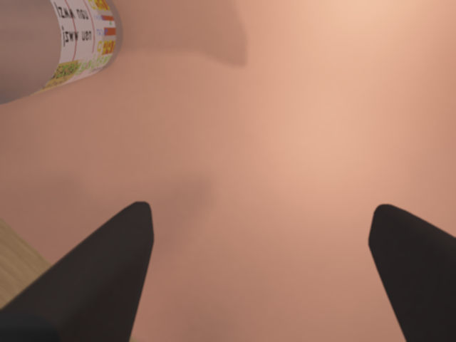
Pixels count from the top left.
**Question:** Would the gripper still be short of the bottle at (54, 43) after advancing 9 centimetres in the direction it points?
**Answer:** no

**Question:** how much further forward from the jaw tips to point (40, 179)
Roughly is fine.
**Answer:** 14 centimetres

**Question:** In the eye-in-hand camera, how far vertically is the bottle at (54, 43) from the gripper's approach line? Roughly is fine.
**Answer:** up by 6 centimetres

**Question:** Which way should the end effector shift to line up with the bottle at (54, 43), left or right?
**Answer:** left

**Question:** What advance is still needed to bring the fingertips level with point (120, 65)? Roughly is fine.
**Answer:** 14 centimetres

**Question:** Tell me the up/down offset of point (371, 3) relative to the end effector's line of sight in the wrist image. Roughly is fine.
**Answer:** up by 8 centimetres

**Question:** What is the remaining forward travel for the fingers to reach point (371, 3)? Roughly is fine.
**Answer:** 14 centimetres

